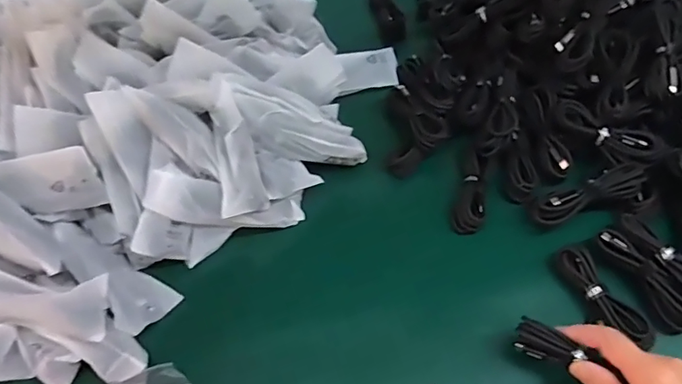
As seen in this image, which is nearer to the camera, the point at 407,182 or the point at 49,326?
the point at 49,326

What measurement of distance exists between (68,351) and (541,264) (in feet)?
1.452

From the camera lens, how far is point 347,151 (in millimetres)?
523

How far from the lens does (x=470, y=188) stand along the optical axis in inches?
19.35

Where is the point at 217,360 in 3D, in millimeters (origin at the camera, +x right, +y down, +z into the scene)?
(-125, 174, 490)

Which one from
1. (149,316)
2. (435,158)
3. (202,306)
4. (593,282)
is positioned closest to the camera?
(593,282)

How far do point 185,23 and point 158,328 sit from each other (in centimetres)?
33.3

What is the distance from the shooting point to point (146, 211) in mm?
472

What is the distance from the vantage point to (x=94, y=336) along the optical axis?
43.5 centimetres

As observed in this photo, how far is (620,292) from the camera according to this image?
412mm

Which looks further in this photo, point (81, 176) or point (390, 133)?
point (390, 133)

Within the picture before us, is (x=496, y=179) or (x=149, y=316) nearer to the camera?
(x=149, y=316)

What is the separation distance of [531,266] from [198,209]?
33.7cm

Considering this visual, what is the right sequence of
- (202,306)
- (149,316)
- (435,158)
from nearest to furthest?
(149,316)
(202,306)
(435,158)

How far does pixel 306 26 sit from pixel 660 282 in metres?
0.504

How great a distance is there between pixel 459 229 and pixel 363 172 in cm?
12.9

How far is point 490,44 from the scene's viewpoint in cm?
57.4

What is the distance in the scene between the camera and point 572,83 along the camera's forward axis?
0.529 metres

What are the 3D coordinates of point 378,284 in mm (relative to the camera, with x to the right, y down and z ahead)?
(44, 105, 535)

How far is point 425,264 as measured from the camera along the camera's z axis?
0.525 meters

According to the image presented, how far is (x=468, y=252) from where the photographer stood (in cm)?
50.6

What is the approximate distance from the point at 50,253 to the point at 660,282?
556 millimetres

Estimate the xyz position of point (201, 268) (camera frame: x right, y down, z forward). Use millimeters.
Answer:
(-142, 80, 505)
